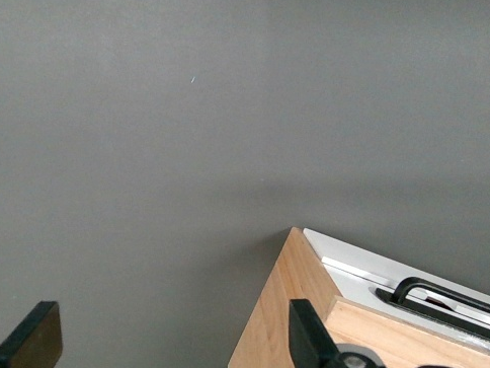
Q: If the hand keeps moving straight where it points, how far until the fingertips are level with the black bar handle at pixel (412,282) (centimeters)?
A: 25.3 centimeters
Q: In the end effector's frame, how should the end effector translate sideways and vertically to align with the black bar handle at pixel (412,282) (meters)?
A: 0.240 meters right, 0.074 meters down
